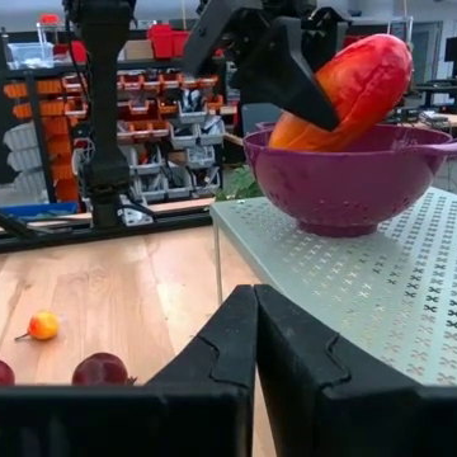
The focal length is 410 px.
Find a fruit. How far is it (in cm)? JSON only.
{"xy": [349, 81], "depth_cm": 27.4}
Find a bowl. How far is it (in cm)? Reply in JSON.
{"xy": [349, 179], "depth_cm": 25.5}
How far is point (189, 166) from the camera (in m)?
2.46
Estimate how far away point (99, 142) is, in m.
0.68
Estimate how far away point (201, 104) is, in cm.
235.5
